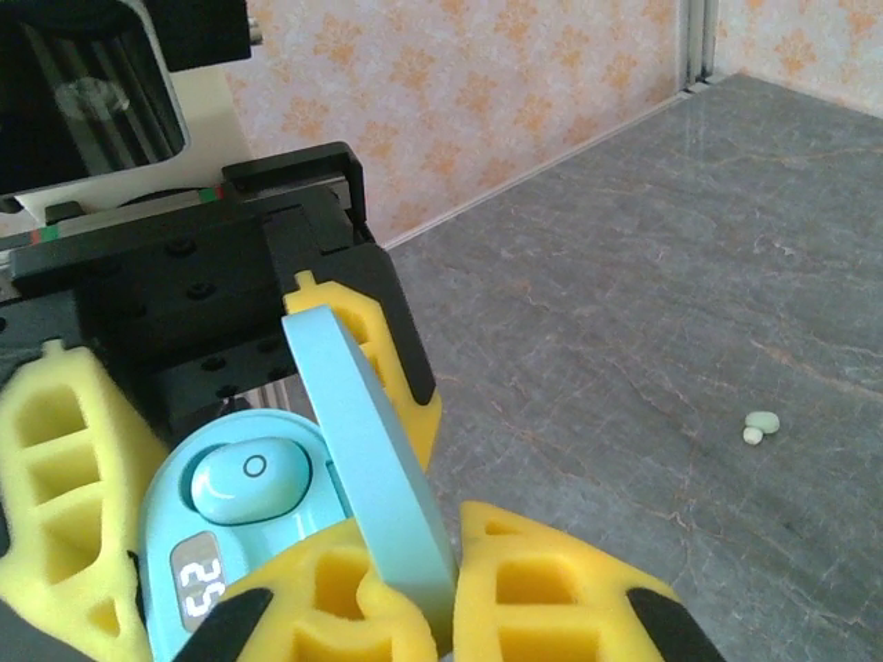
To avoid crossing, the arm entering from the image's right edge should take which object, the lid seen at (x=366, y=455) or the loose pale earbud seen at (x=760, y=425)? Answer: The loose pale earbud
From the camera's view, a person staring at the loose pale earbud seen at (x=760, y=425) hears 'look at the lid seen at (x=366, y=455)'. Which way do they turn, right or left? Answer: Left
